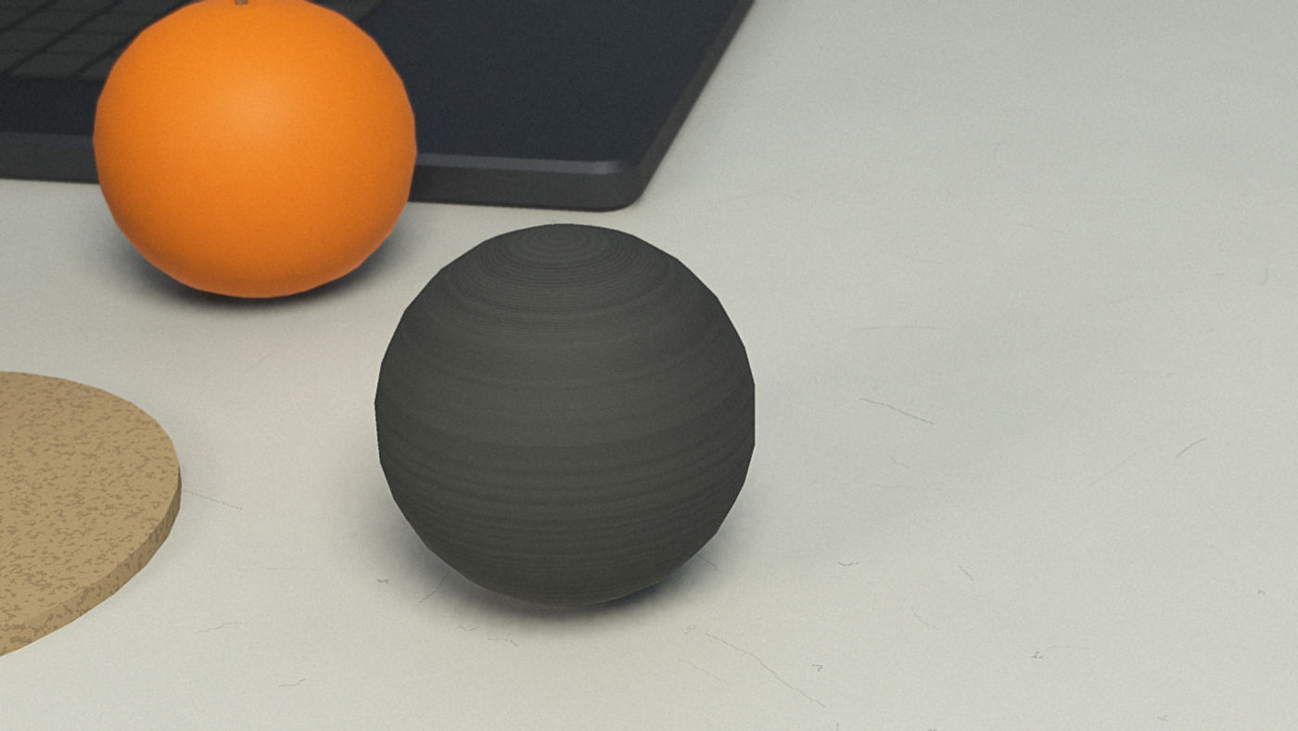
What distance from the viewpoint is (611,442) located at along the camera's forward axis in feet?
0.906

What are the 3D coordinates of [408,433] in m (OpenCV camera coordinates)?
(-0.034, 0.010, 0.285)

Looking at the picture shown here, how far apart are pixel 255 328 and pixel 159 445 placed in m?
0.057

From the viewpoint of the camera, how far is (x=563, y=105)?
488 millimetres

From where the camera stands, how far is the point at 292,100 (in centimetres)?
38.4

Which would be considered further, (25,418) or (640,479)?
(25,418)

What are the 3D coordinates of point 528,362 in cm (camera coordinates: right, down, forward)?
(-1.6, 0.0, 27.7)

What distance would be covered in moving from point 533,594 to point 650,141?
0.195 m

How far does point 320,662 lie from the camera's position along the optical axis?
0.296 m

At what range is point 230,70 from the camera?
383 millimetres

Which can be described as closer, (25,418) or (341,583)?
(341,583)

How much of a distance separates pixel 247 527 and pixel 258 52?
0.333 ft

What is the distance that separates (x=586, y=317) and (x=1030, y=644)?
8.2 cm

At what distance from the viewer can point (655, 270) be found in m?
0.289

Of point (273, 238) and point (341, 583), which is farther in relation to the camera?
point (273, 238)

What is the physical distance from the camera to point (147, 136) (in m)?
0.384

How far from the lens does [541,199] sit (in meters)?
0.455
